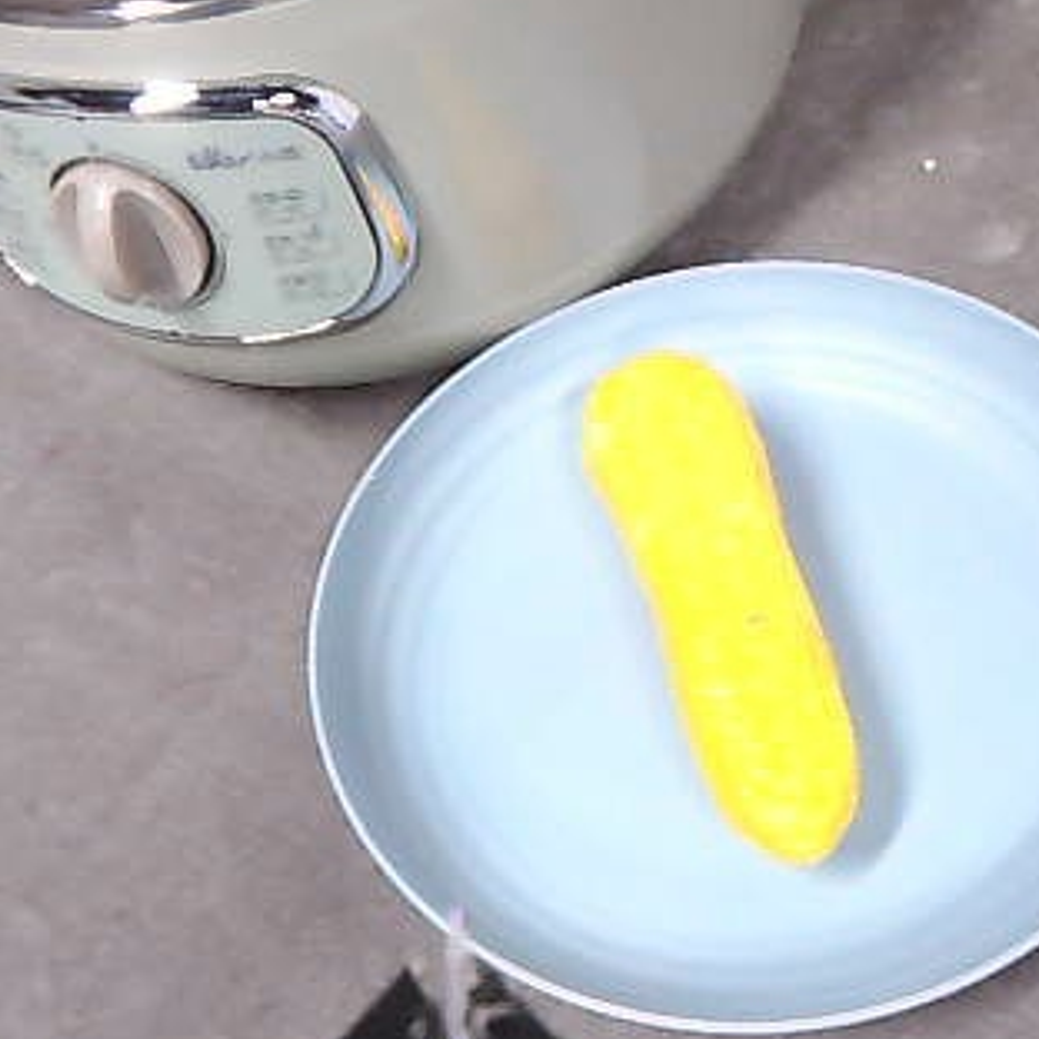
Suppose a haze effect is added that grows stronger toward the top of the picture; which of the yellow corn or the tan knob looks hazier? the tan knob
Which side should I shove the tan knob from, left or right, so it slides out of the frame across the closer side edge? right
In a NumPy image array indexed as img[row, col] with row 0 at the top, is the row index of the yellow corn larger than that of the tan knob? yes
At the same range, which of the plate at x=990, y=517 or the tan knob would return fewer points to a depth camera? the tan knob
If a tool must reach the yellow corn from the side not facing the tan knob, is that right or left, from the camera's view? right
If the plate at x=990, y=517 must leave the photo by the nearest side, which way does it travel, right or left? right
